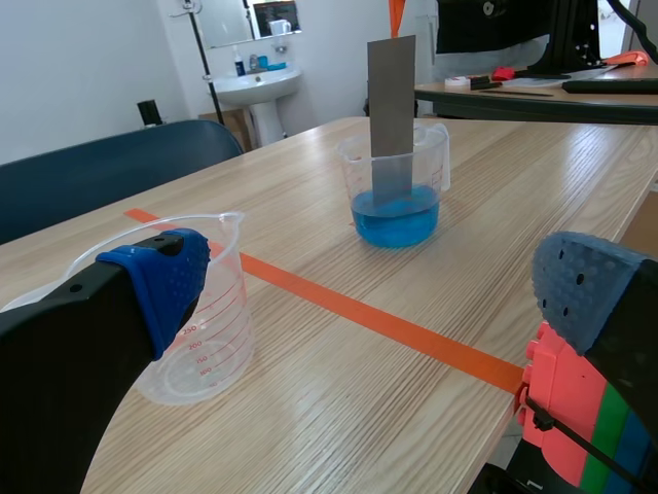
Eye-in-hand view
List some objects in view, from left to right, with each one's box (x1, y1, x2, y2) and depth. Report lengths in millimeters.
1. dark blue chair: [0, 120, 243, 245]; 589 mm
2. clear plastic measuring cup: [4, 213, 254, 404]; 216 mm
3. orange tape strip: [124, 209, 522, 394]; 217 mm
4. cardboard box: [198, 109, 256, 152]; 2567 mm
5. white pedestal sink: [214, 67, 301, 146]; 2386 mm
6. soap bottle: [233, 45, 246, 76]; 2465 mm
7. clear plastic measuring cup: [338, 123, 450, 247]; 329 mm
8. blue liquid: [352, 185, 439, 248]; 340 mm
9. black keyboard: [562, 78, 658, 95]; 759 mm

